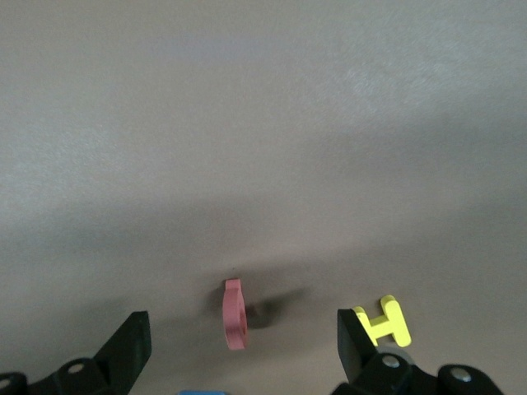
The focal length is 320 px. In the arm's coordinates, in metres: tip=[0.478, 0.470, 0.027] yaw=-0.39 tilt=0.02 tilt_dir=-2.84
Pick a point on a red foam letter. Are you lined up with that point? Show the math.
Red foam letter: at (235, 313)
Going straight down, the gripper lands at: (246, 301)
Offset right in the picture ≈ -0.005 m
Offset up in the picture ≈ -0.001 m
Picture right, in the arm's axes = (cos(yaw), sin(yaw)) = (cos(-0.39), sin(-0.39)) = (0.925, -0.380)
Picture up, in the arm's axes = (-sin(yaw), cos(yaw)) = (0.380, 0.925)
Move = offset right * picture right + offset up * picture up = -0.005 * (0.925, -0.380) + (-0.001) * (0.380, 0.925) = (-0.005, 0.001) m
Target = tip + move = (0.478, 0.470) + (-0.005, 0.001) = (0.473, 0.471) m
Distance to move = sqrt((-0.005)^2 + 0.001^2) = 0.005 m
Lined up (within 0.02 m)? 0.005 < 0.02, so yes
